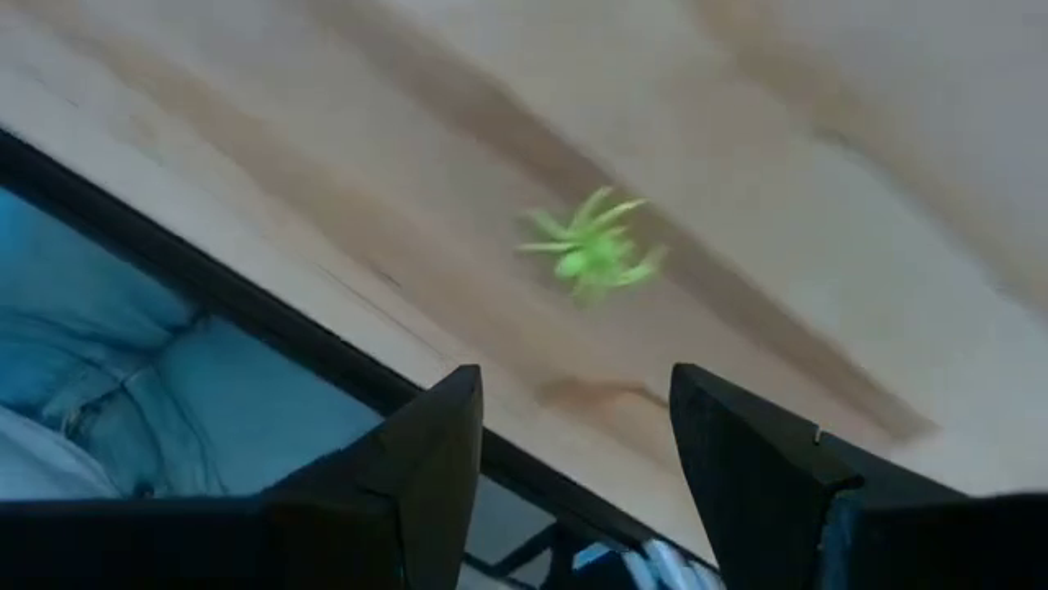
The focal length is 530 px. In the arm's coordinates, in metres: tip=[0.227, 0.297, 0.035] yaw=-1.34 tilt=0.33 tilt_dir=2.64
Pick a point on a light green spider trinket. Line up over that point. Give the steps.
Light green spider trinket: at (593, 248)
Where the gripper would land: (610, 278)
Error right in the picture ≈ -0.005 m
Error up in the picture ≈ 0.009 m
Picture right, in the arm's axes = (cos(yaw), sin(yaw)) = (cos(-1.34), sin(-1.34)) = (0.229, -0.973)
Picture up, in the arm's axes = (-sin(yaw), cos(yaw)) = (0.973, 0.229)
Move = error right * picture right + error up * picture up = -0.005 * (0.229, -0.973) + 0.009 * (0.973, 0.229) = (0.008, 0.007) m
Target = tip + move = (0.227, 0.297) + (0.008, 0.007) = (0.235, 0.304) m
Distance to move = sqrt(0.008^2 + 0.007^2) = 0.011 m
Lined up already (within 0.02 m)? 0.011 < 0.02, so yes
